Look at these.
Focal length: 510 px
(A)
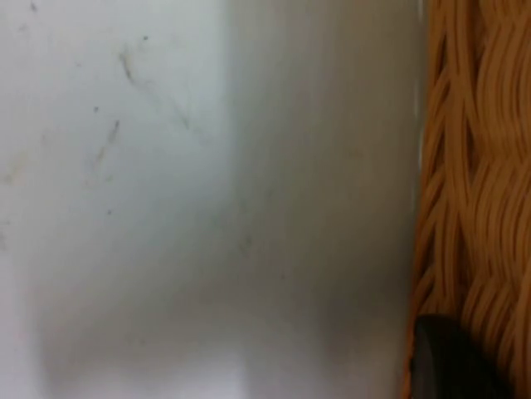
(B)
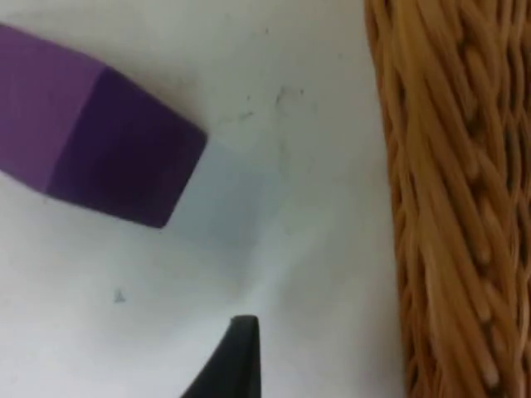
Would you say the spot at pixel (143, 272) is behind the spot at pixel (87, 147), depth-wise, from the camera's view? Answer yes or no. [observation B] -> Yes
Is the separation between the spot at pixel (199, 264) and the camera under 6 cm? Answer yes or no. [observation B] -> No
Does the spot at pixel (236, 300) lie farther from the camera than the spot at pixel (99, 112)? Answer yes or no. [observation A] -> Yes
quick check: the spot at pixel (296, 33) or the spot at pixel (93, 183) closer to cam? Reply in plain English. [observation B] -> The spot at pixel (93, 183) sits closer.
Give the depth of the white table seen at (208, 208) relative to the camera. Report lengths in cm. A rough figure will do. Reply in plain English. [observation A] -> Around 12 cm.
